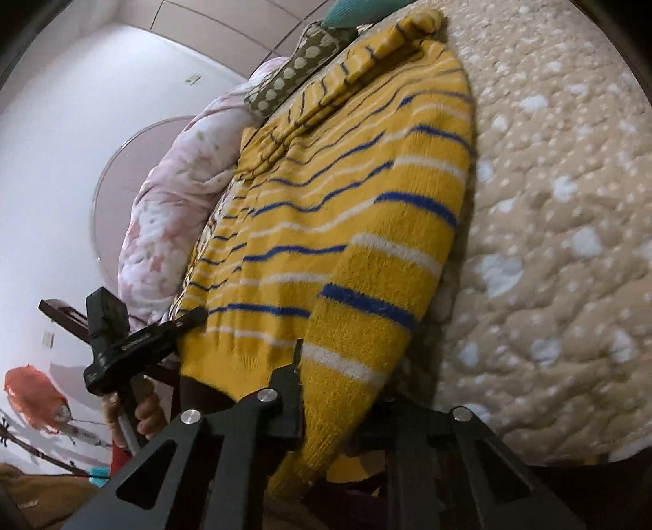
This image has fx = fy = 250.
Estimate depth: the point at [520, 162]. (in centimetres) That's 7.4 cm.
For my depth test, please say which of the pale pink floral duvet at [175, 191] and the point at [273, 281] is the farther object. The pale pink floral duvet at [175, 191] is the farther one.
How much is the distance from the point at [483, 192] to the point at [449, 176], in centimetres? Roughly 2.1 cm in a straight line.
